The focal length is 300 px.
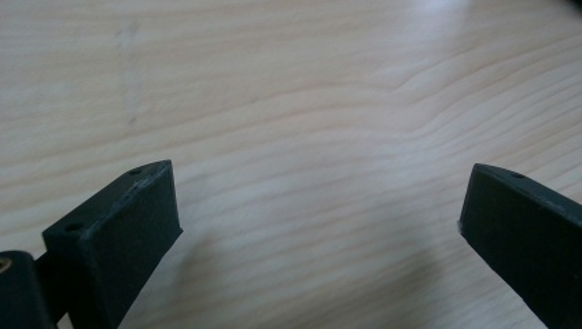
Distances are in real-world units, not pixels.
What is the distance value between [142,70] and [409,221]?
142 mm

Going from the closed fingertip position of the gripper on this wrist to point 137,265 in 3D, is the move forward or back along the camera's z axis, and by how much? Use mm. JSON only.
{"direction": "back", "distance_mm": 45}

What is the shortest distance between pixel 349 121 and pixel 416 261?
0.212 ft

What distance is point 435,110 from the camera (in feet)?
0.459

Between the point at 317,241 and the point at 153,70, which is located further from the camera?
the point at 153,70

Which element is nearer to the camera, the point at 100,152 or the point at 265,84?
the point at 100,152

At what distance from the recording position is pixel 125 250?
0.210 feet

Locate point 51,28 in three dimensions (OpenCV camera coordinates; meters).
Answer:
(-0.133, -0.076, 0.164)

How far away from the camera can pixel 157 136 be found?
0.129 m

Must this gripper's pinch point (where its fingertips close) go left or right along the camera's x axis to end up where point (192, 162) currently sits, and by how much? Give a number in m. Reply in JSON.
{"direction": "left", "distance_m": 0.050}

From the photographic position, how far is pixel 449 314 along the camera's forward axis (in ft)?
0.319

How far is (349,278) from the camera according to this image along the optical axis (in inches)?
4.03

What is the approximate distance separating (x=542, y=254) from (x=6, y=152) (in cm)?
18.3

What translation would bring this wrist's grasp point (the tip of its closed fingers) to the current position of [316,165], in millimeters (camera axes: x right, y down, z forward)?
(1, -7, 11)

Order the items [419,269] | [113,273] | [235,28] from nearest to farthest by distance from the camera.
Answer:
[113,273], [419,269], [235,28]

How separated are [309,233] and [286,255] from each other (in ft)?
0.038

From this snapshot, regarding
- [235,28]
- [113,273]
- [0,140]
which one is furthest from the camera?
[235,28]

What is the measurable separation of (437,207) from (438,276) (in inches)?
1.03

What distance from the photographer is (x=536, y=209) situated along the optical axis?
2.57 inches

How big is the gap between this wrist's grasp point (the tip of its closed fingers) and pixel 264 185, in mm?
21

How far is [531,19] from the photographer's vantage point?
0.572ft

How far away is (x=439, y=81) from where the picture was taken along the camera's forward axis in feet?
0.489

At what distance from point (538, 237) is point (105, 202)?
94mm

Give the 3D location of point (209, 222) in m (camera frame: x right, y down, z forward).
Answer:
(-0.031, 0.022, 0.111)

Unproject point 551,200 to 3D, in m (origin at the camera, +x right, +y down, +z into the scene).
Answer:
(0.056, 0.008, 0.064)

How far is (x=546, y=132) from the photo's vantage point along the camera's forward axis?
13.4cm

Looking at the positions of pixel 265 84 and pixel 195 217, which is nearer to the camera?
pixel 195 217
